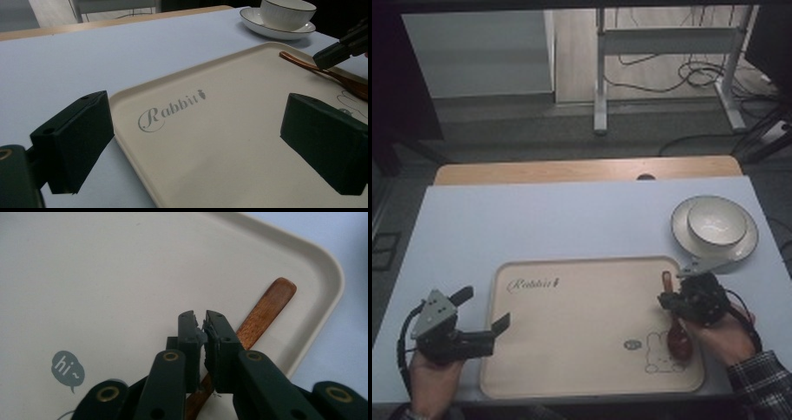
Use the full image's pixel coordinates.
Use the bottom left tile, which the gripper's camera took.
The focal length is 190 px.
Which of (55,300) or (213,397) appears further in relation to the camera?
(55,300)

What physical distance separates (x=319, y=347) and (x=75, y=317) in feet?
0.58

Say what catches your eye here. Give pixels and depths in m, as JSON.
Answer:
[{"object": "tray", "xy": [108, 277], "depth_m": 0.162}, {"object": "spoon", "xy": [264, 310], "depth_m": 0.126}]

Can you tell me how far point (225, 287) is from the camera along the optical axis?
0.14 meters

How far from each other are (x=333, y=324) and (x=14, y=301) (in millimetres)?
253

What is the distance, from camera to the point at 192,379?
0.08m

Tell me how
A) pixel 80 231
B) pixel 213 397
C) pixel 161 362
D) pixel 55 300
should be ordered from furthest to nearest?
pixel 80 231, pixel 55 300, pixel 213 397, pixel 161 362

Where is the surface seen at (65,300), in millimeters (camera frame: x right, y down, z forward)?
(-100, -13, 158)

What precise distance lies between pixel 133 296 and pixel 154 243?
55 millimetres

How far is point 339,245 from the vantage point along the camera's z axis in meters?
0.15

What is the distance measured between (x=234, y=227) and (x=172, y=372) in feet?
0.49

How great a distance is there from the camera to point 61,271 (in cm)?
17.2

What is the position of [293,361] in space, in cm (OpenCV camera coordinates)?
(6.3, 2.6, 10.8)

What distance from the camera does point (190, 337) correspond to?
0.08 meters

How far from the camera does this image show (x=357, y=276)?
13.6 centimetres

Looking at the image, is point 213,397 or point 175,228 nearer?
point 213,397

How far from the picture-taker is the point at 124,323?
0.467 feet

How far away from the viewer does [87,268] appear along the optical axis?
6.67 inches
